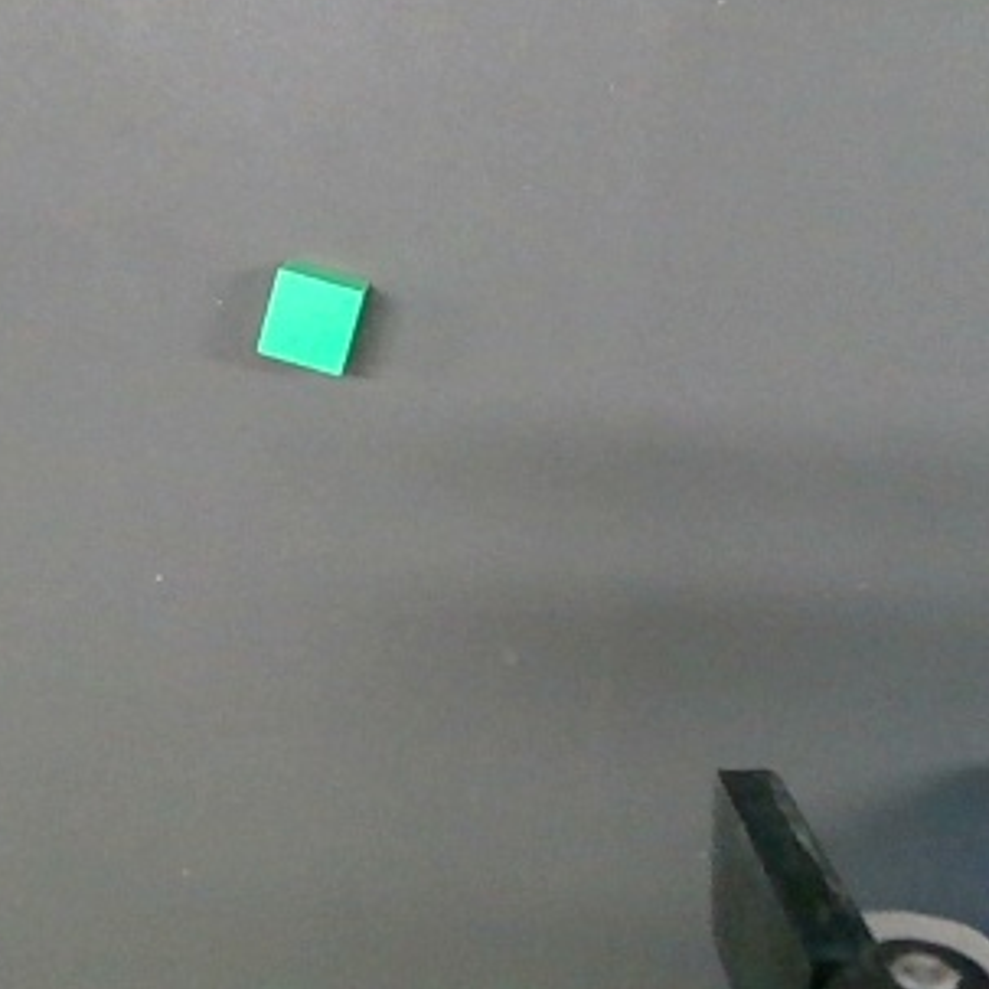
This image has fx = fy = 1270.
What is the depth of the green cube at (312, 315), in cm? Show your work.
Real size ≈ 4.0 cm
Opposite edges: (300, 364), (325, 269)
Apparent size = √((325 − 300)² + (364 − 269)²) = 98 px
Depth = focal length × real size ÷ apparent size = 1270 × 4.0 ÷ 98 = 51.8 cm
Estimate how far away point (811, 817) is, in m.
0.574
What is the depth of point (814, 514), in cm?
54.7
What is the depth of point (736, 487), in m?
0.546
